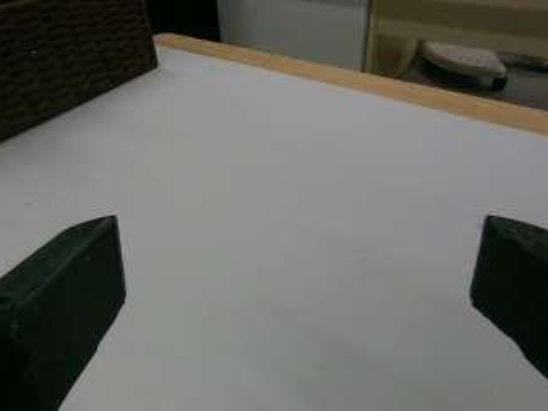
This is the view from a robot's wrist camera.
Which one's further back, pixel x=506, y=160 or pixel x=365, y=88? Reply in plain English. My answer is pixel x=365, y=88.
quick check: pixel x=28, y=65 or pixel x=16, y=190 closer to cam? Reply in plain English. Pretty sure it's pixel x=16, y=190.
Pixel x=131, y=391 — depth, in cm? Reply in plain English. The depth is 20.0 cm.
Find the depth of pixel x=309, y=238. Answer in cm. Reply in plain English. I'd estimate 27.6 cm.
